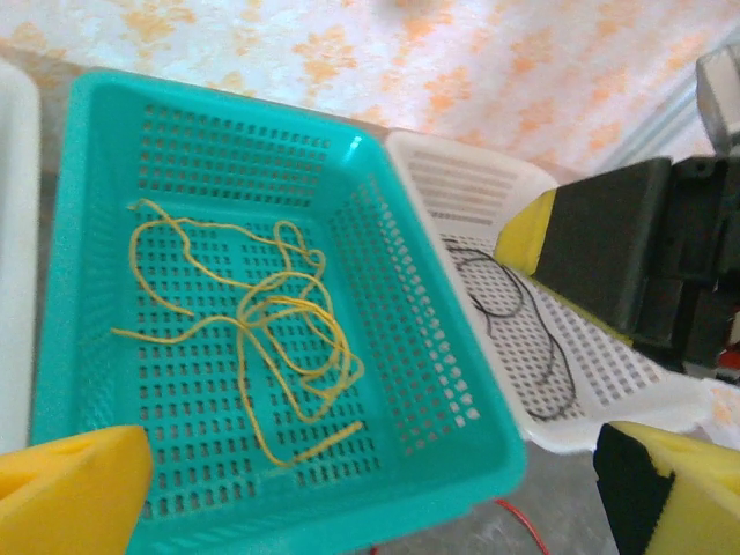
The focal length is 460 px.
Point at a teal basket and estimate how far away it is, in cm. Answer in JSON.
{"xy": [216, 156], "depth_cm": 41.1}
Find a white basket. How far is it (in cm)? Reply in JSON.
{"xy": [474, 187], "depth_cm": 57.3}
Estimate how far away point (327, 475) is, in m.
0.329
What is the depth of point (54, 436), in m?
0.186
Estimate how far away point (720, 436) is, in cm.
58.2
